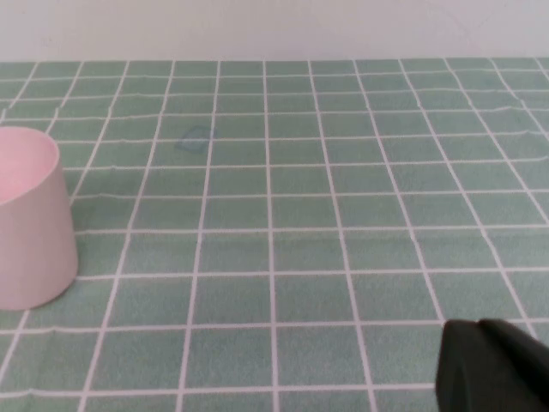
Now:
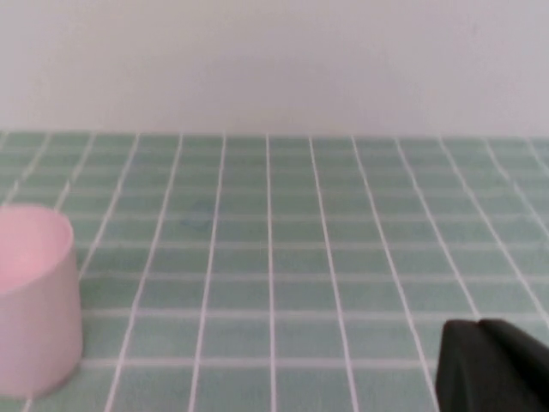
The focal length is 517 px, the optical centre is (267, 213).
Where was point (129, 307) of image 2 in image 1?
[125, 227]
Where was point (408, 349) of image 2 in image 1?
[410, 259]
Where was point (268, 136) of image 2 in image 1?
[264, 62]
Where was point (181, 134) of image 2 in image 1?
[174, 61]
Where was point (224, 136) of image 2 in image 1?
[218, 61]
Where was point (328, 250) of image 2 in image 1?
[328, 168]
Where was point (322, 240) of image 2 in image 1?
[321, 159]
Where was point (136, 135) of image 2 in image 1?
[127, 62]
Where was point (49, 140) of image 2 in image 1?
[37, 68]
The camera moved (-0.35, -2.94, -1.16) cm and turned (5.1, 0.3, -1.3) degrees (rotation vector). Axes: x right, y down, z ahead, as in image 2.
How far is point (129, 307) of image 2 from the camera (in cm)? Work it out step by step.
Same point in image 1: (125, 227)
Lens distortion: small
Without the rotation = (125, 227) rotated by (-5.1, -0.3, 1.3) degrees = (120, 270)
Shift in y = 270 − 307 = -37 px
Pixels from centre = 270 − 213 = 57 px
Depth = (focal length × move down − pixels from centre × move ahead) / shift = (517 × (-2.94) − 57 × (-1.16)) / (-37) = (-1519.98 − (-66.12)) / (-37) = -1453.86 / (-37) = 39.3 cm
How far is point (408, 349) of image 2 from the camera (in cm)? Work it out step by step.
Same point in image 1: (410, 259)
Lens distortion: small
Without the rotation = (410, 259) rotated by (-5.1, -0.3, 1.3) degrees = (407, 309)
Shift in y = 309 − 349 = -40 px
Pixels from centre = 309 − 213 = 96 px
Depth = (focal length × move down − pixels from centre × move ahead) / shift = (517 × (-2.94) − 96 × (-1.16)) / (-40) = (-1519.98 − (-111.36)) / (-40) = -1408.62 / (-40) = 35.2 cm
